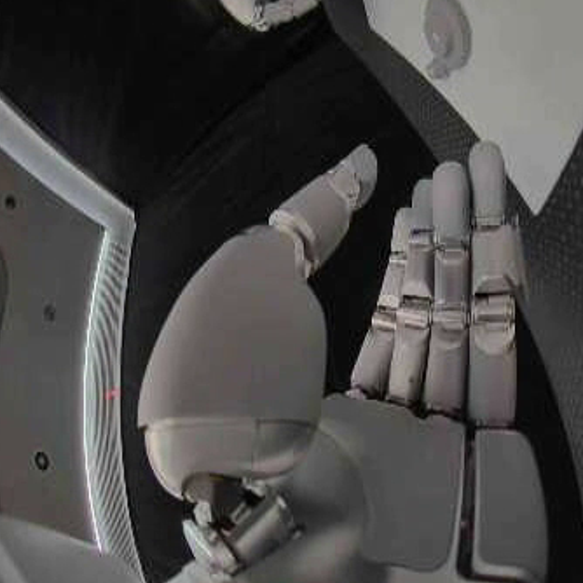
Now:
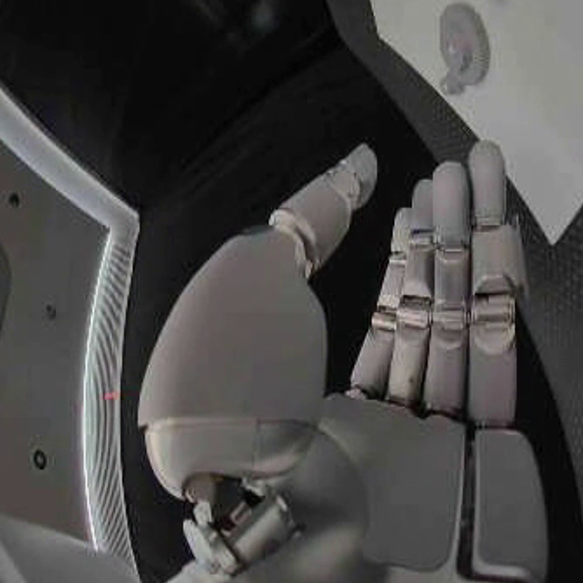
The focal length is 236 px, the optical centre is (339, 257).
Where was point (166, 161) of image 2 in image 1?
[161, 159]
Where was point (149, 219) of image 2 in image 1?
[145, 216]
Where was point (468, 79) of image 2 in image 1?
[452, 63]
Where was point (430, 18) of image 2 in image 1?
[416, 8]
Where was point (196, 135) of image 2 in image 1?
[190, 132]
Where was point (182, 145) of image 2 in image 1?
[177, 143]
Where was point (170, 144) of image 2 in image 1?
[164, 141]
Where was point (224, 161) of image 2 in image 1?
[219, 156]
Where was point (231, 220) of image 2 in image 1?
[227, 215]
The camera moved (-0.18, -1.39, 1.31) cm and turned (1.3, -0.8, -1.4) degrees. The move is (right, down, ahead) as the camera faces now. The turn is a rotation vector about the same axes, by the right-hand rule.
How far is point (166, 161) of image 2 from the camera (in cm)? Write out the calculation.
In image 1: (161, 159)
Lens distortion: too large to triangulate
Depth ≈ 140.9 cm
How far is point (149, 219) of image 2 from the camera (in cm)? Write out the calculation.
In image 1: (145, 216)
Lens distortion: too large to triangulate
Depth ≈ 147.8 cm
